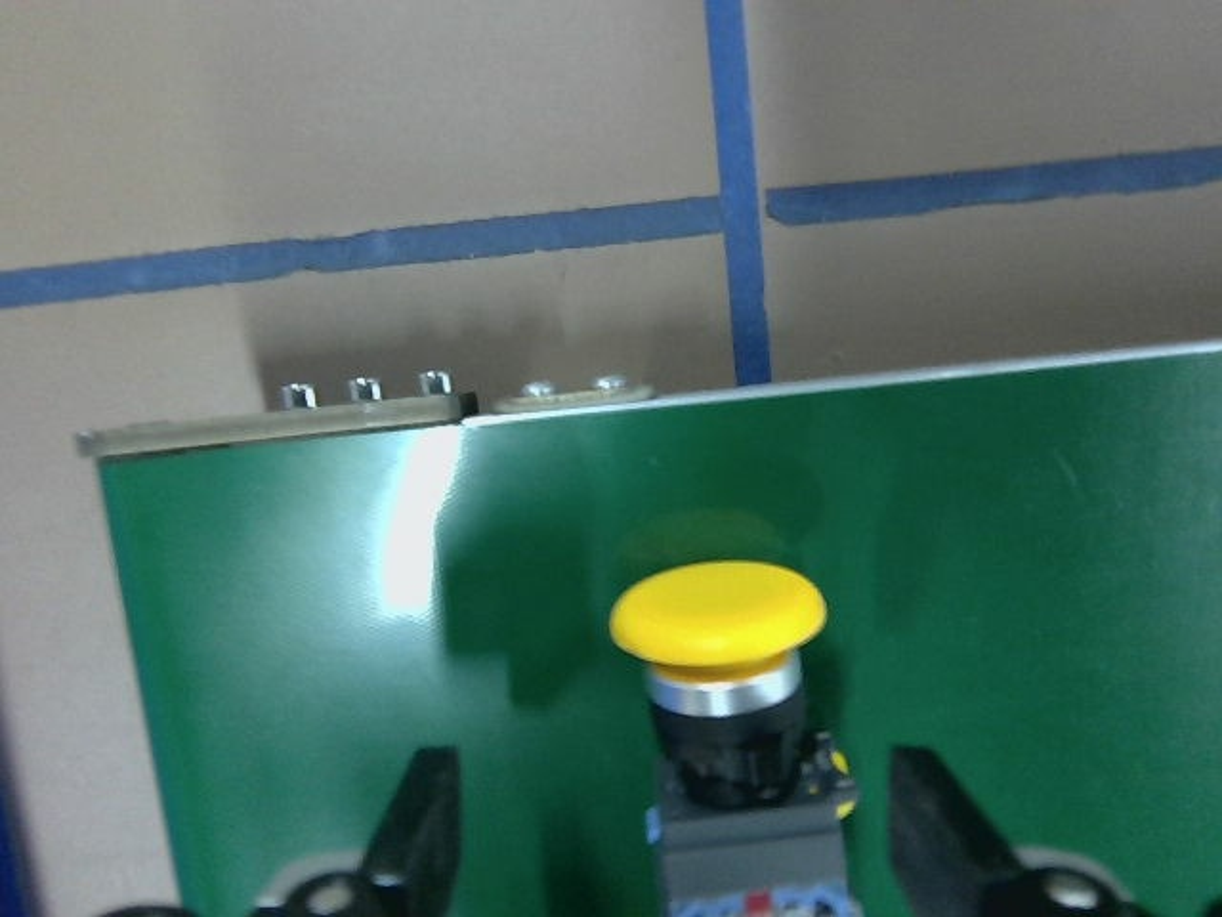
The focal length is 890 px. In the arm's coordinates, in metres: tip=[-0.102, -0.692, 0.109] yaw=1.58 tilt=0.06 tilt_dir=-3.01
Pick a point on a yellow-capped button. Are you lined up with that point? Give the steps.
Yellow-capped button: at (716, 616)
Where the gripper would land: (681, 758)
Error right in the picture ≈ 0.007 m
Error up in the picture ≈ 0.028 m
Picture right, in the arm's axes = (cos(yaw), sin(yaw)) = (cos(1.58), sin(1.58)) = (-0.009, 1.000)
Picture up, in the arm's axes = (-sin(yaw), cos(yaw)) = (-1.000, -0.009)
Move = error right × picture right + error up × picture up = 0.007 × (-0.009, 1.000) + 0.028 × (-1.000, -0.009) = (-0.028, 0.007) m
Goal = tip + move = (-0.102, -0.692) + (-0.028, 0.007) = (-0.130, -0.685) m
Length of the move = √((-0.028)² + 0.007²) = 0.029 m
Lined up (within 0.02 m)? 0.029 ≥ 0.02, so no
